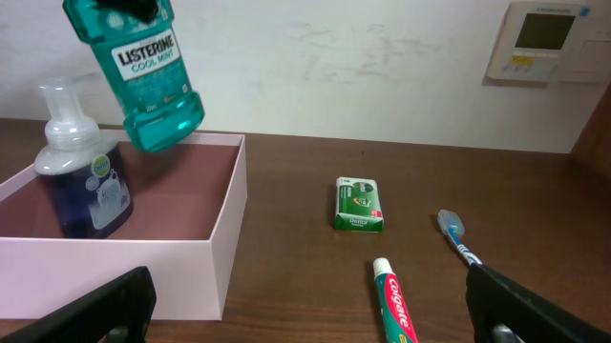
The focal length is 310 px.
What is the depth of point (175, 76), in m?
0.267
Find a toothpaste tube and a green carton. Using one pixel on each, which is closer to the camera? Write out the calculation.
Toothpaste tube: pixel (395, 314), depth: about 25.8 cm
Green carton: pixel (357, 209), depth: about 37.3 cm
Comparison: 25.8 < 37.3
Closer to the camera: toothpaste tube
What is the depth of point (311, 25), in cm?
53.3
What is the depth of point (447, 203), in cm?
44.3
